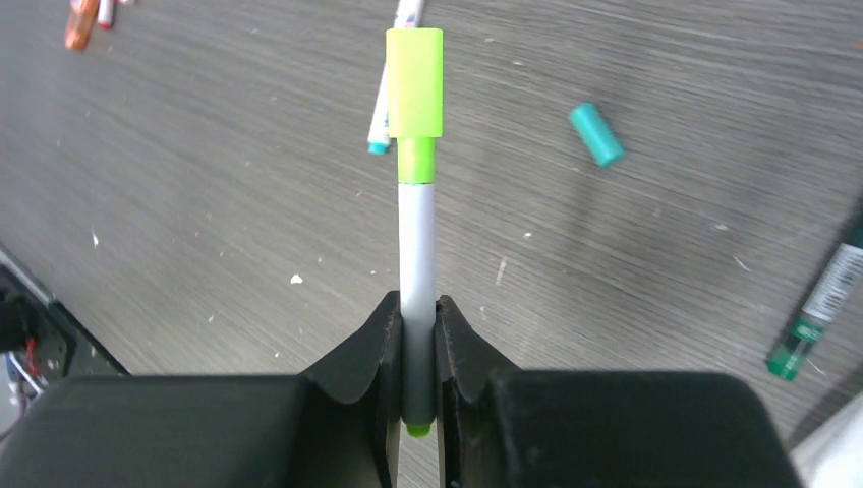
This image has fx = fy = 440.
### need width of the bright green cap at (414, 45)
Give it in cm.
1.3

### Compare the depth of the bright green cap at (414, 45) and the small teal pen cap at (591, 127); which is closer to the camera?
bright green cap

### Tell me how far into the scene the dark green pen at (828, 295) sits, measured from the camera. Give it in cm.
16.9

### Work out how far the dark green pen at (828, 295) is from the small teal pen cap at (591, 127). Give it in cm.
11.5

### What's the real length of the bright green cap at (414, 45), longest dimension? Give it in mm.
23

